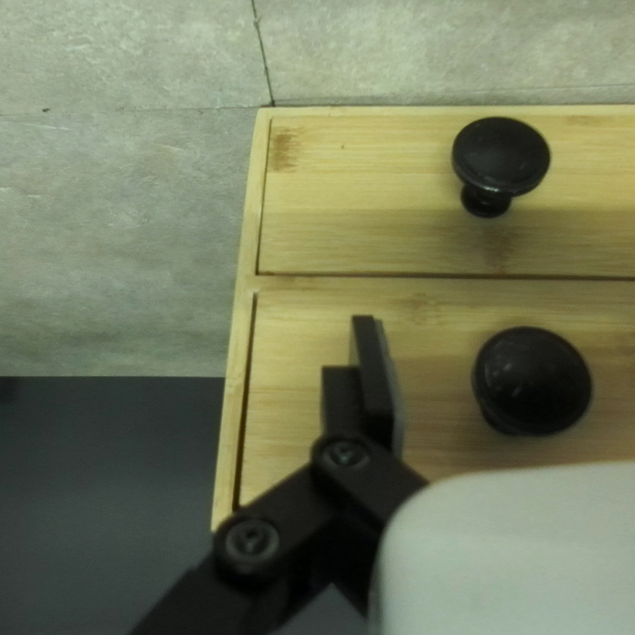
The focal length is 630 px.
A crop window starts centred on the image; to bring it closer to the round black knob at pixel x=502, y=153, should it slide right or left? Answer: right
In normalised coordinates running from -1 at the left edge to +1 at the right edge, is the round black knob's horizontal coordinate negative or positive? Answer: positive
